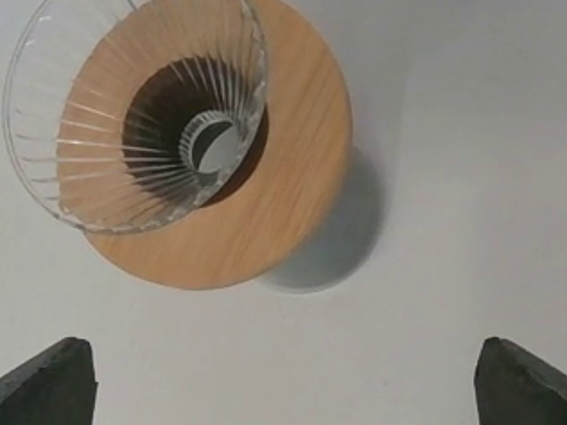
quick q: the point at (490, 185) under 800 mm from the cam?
yes

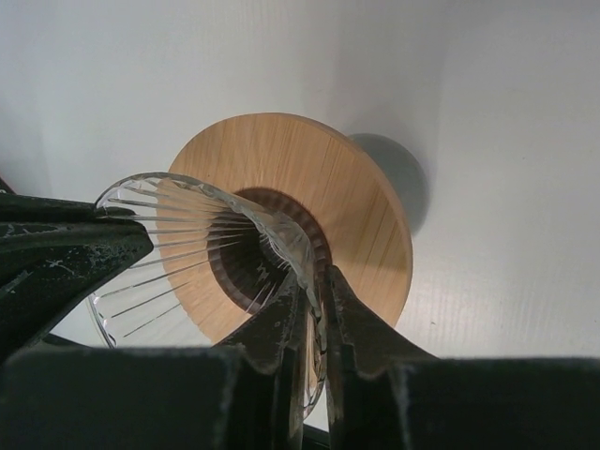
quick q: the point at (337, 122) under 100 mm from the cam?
no

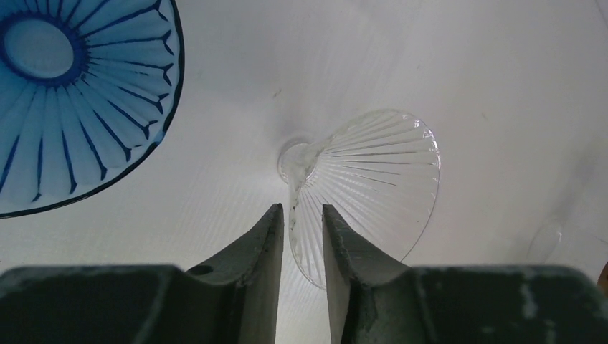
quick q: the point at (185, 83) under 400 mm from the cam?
yes

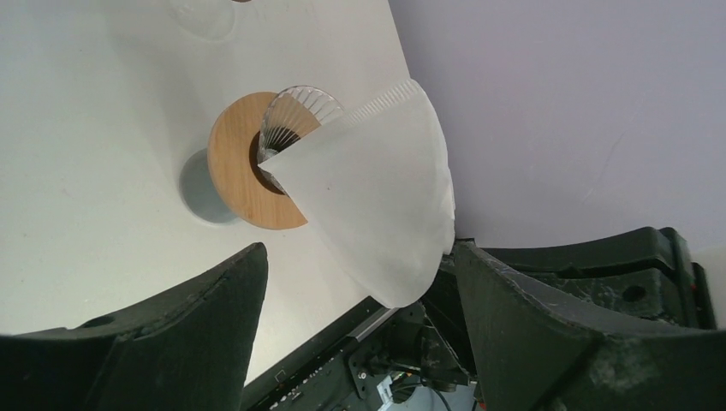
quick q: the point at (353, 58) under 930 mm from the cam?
yes

